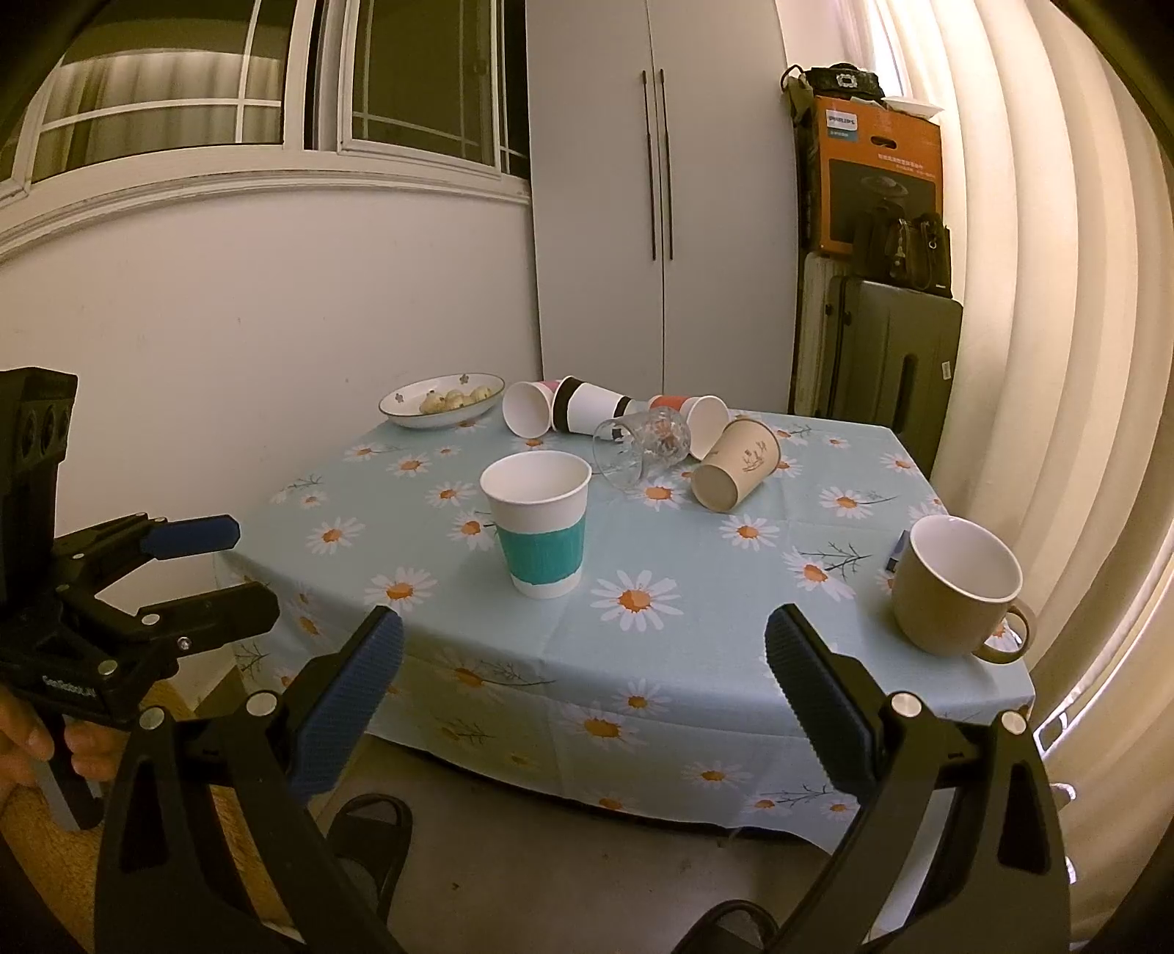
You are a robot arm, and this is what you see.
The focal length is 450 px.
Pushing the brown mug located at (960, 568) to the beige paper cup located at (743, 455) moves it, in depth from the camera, farther
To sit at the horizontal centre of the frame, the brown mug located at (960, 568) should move left.
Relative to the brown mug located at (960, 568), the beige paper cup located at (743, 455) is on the left in the image.
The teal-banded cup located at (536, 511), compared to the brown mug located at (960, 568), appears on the left side in the image.
